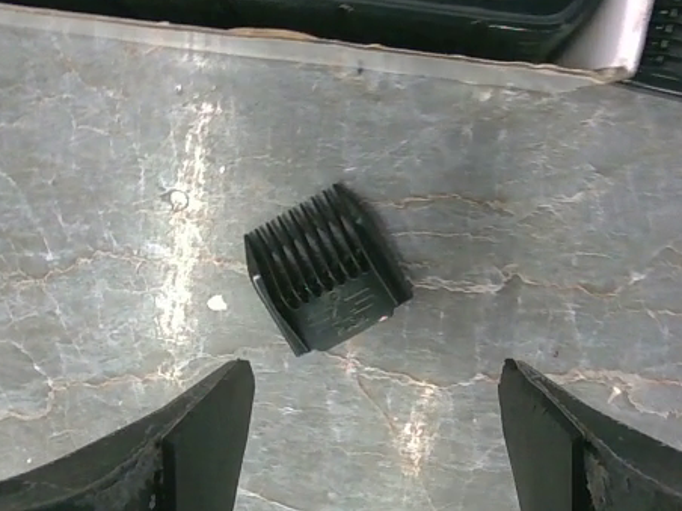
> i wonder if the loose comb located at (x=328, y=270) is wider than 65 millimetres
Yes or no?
no
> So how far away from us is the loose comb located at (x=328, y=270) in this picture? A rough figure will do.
It's roughly 21 centimetres from the lens.
